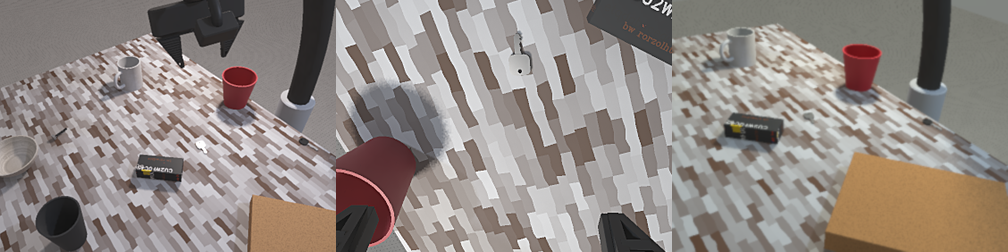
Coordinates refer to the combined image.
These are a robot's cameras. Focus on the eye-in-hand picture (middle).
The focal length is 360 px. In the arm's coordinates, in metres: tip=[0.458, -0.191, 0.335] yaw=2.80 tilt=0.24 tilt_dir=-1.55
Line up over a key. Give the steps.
Key: pixel (519, 59)
Spot straight below the gripper: (540, 39)
Gap right in the image ≈ -0.019 m
Gap up in the image ≈ -0.019 m
Image right, in the arm's axes = (cos(yaw), sin(yaw)) = (cos(2.80), sin(2.80)) = (-0.942, 0.335)
Image up, in the arm's axes = (-sin(yaw), cos(yaw)) = (-0.335, -0.942)
Move = gap right × image right + gap up × image up = -0.019 × (-0.942, 0.335) + (-0.019) × (-0.335, -0.942) = (0.024, 0.012) m
Goal = tip + move = (0.458, -0.191) + (0.024, 0.012) = (0.482, -0.179) m
Distance to move = √(0.024² + 0.012²) = 0.027 m
Lined up to begin with (within 0.02 m)? 0.027 ≥ 0.02, so no
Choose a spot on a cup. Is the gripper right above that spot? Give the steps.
Cup: pixel (346, 190)
Spot straight below the gripper: (540, 39)
Gap right in the image ≈ -0.198 m
Gap up in the image ≈ -0.164 m
Image right, in the arm's axes = (cos(yaw), sin(yaw)) = (cos(2.80), sin(2.80)) = (-0.942, 0.335)
Image up, in the arm's axes = (-sin(yaw), cos(yaw)) = (-0.335, -0.942)
Move = gap right × image right + gap up × image up = -0.198 × (-0.942, 0.335) + (-0.164) × (-0.335, -0.942) = (0.241, 0.088) m
Goal = tip + move = (0.458, -0.191) + (0.241, 0.088) = (0.699, -0.103) m
Distance to move = √(0.241² + 0.088²) = 0.257 m
Lined up (within 0.02 m)? 0.257 ≥ 0.02, so no
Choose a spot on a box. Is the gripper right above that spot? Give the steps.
Box: pixel (652, 22)
Spot straight below the gripper: (540, 39)
Gap right in the image ≈ 0.092 m
Gap up in the image ≈ 0.024 m
Image right, in the arm's axes = (cos(yaw), sin(yaw)) = (cos(2.80), sin(2.80)) = (-0.942, 0.335)
Image up, in the arm's axes = (-sin(yaw), cos(yaw)) = (-0.335, -0.942)
Move = gap right × image right + gap up × image up = 0.092 × (-0.942, 0.335) + 0.024 × (-0.335, -0.942) = (-0.095, 0.008) m
Goal = tip + move = (0.458, -0.191) + (-0.095, 0.008) = (0.363, -0.183) m
Distance to move = √((-0.095)² + 0.008²) = 0.095 m
Lined up (within 0.02 m)? 0.095 ≥ 0.02, so no
